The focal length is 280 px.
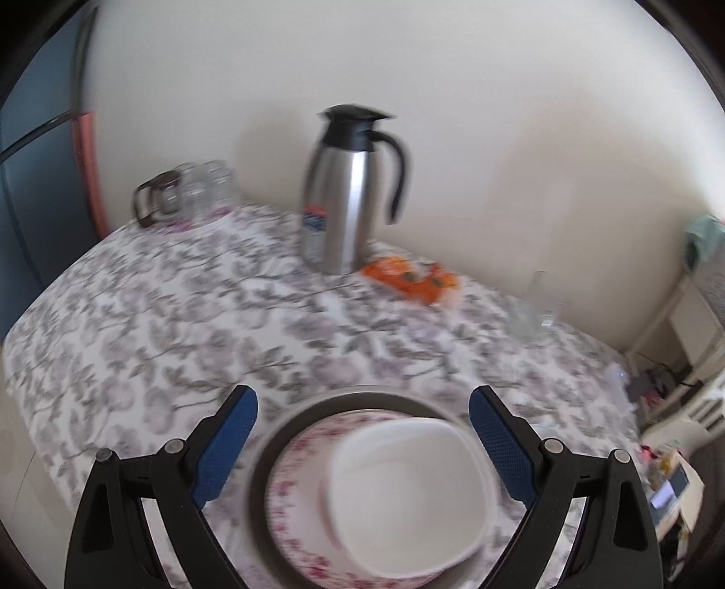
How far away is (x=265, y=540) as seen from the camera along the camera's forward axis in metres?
0.154

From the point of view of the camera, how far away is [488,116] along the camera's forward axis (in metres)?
0.360

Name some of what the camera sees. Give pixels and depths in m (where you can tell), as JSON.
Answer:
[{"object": "grey plate", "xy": [271, 435], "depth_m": 0.217}, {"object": "pink-flowered plate", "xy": [295, 512], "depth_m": 0.189}, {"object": "white squarish bowl", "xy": [408, 494]}, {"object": "steel thermos jug", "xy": [344, 194], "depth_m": 0.378}, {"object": "orange packet", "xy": [412, 276], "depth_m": 0.445}]

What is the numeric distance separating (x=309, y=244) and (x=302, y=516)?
0.380 meters

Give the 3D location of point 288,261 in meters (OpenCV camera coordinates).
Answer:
(-0.128, -0.088, 0.474)

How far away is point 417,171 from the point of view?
0.474 metres

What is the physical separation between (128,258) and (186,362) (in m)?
0.323

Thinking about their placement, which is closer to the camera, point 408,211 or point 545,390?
point 545,390

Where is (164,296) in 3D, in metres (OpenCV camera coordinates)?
(-0.315, -0.023, 0.365)

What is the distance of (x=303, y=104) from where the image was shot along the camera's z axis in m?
0.447

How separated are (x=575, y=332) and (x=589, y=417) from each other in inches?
8.59

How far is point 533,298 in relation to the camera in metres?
0.385

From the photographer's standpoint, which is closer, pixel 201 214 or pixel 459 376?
pixel 459 376

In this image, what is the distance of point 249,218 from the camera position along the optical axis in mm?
559

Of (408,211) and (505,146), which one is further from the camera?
(408,211)

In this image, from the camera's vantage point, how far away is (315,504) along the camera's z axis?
20.0cm

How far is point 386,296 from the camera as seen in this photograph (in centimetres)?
44.9

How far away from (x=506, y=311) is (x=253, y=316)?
1.453 ft
